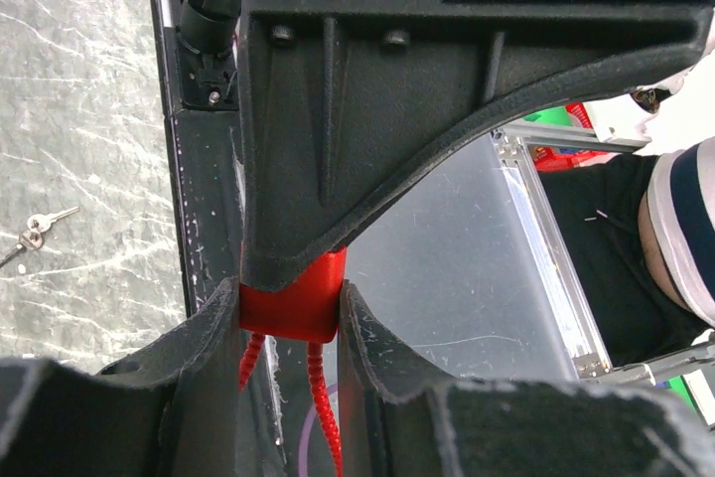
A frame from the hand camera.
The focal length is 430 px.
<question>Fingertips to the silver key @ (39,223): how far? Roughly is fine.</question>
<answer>The distance separating the silver key @ (39,223) from the fingertips is 14 in.</answer>
